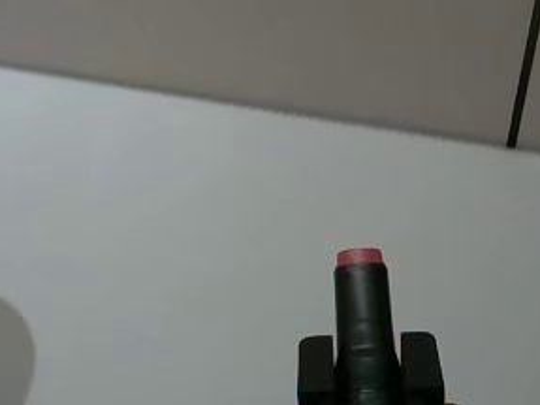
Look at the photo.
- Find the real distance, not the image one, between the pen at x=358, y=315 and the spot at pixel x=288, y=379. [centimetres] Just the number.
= 11.4
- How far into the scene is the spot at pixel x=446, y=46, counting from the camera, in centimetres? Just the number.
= 33.1
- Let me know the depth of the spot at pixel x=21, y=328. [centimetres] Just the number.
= 29.3
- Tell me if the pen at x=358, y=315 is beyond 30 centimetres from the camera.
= no
